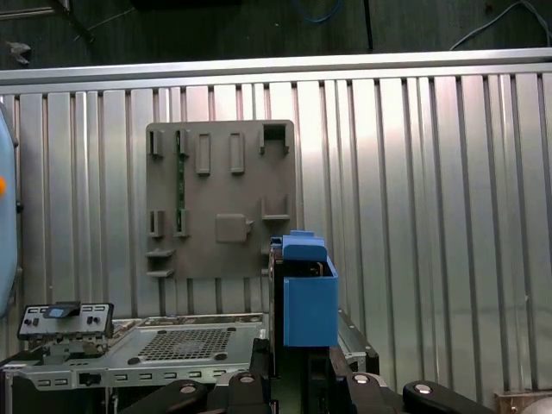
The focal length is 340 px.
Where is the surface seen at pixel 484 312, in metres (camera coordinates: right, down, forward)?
(0.294, 0.143, 0.477)

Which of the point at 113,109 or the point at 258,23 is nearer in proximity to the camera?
the point at 113,109

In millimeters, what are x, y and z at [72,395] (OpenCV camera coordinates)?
(-260, 235, 430)

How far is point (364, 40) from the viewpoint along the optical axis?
4.369 feet

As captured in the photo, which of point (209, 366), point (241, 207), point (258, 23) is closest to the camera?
point (209, 366)

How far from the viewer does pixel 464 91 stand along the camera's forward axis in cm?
48.8

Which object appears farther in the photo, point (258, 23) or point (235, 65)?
point (258, 23)

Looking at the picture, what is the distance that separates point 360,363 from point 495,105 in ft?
1.372

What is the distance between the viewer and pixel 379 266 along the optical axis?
0.478m

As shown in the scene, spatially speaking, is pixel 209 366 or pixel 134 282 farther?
pixel 134 282

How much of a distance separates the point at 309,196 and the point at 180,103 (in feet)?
0.737

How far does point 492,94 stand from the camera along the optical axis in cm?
48.8

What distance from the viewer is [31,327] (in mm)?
339

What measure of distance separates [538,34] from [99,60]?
1741 mm

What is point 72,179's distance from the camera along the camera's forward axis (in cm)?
47.8

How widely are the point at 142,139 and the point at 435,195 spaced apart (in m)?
0.421

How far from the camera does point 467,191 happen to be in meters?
0.483

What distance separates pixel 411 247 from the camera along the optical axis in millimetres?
480

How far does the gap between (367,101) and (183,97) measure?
0.264m

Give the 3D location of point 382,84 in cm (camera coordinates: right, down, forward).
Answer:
(15.2, -18.3, 48.8)

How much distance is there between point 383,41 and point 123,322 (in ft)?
4.455

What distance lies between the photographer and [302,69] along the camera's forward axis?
487mm

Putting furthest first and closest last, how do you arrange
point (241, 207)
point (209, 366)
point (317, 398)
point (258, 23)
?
point (258, 23) > point (241, 207) > point (209, 366) > point (317, 398)
